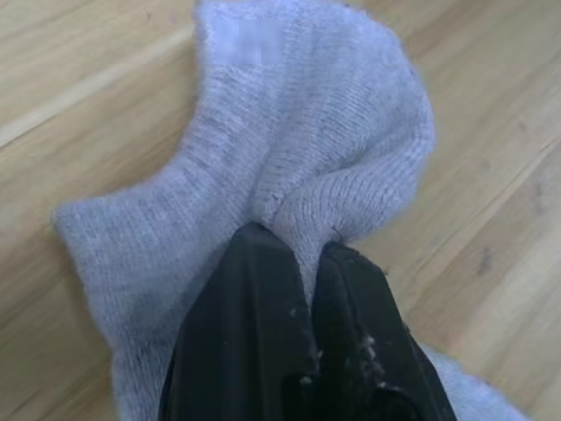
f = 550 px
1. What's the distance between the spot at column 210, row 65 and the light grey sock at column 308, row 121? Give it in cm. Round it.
2
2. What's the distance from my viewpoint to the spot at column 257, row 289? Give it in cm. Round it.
7
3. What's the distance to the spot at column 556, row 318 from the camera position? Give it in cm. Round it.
13
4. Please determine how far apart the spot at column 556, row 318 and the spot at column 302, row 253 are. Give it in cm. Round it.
7
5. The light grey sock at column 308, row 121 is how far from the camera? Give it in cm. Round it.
10
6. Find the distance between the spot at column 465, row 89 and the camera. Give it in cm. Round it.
15
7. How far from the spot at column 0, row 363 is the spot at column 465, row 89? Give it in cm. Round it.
13
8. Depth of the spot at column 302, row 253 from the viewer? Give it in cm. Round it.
9
